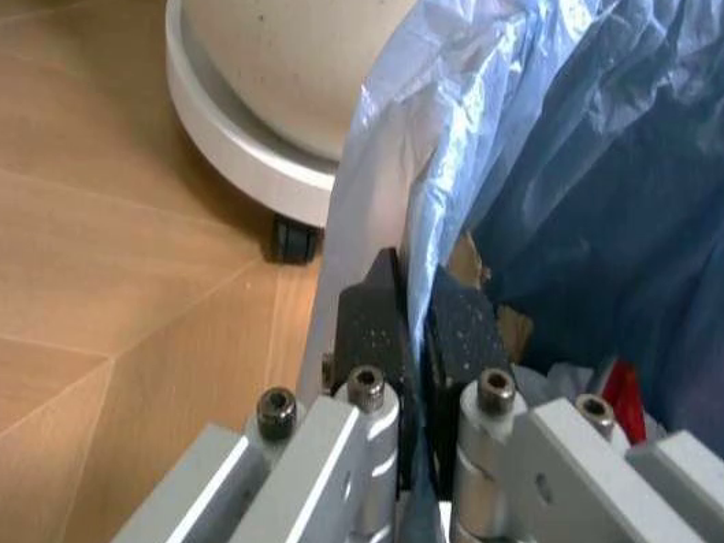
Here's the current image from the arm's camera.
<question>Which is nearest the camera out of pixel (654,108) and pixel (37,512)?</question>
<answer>pixel (654,108)</answer>
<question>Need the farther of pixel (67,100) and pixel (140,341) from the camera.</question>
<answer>pixel (67,100)</answer>
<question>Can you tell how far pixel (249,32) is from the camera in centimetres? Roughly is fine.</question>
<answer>~35 cm</answer>
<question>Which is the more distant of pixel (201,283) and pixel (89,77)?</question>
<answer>pixel (89,77)</answer>
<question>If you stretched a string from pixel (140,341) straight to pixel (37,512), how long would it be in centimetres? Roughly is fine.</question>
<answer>~12 cm</answer>
